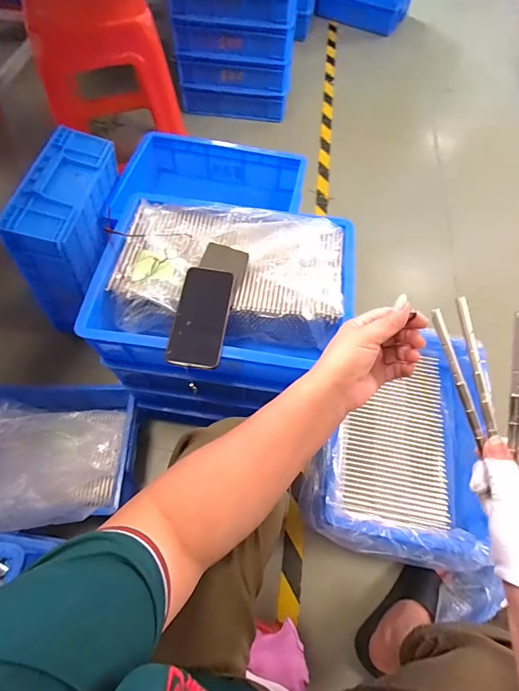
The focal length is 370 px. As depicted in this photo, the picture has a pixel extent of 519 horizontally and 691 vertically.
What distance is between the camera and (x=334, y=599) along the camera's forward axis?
73.7cm

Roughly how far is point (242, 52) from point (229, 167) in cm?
64.6

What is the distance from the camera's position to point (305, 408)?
13.69 inches

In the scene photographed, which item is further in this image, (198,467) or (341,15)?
(341,15)

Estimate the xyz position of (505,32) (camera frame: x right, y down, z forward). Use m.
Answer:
(1.169, -1.487, 1.758)

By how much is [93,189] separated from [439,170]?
47.84 inches

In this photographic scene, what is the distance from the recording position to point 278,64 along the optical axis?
127.5cm

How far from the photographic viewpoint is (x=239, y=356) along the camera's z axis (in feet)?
1.794

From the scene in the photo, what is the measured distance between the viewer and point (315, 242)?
64.0 centimetres

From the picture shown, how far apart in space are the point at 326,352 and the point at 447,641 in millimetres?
377

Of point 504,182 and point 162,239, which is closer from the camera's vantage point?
point 162,239

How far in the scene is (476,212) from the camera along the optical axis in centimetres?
147.0

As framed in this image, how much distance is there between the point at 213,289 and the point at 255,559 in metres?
0.362

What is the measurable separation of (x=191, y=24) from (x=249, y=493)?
1.458m

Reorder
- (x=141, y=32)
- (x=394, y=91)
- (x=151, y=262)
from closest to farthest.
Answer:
(x=151, y=262) < (x=141, y=32) < (x=394, y=91)

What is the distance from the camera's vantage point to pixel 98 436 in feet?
2.517

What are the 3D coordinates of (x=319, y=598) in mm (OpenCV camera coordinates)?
(119, 504, 737)

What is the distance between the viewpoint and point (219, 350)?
1.723ft

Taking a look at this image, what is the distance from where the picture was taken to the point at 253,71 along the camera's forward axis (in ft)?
4.283

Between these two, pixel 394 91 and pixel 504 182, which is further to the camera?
pixel 394 91

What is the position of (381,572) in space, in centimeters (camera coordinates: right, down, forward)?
(25.0, 46.7, 76.2)

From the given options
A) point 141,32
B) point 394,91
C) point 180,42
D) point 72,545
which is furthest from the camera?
point 394,91

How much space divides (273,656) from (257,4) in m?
1.628
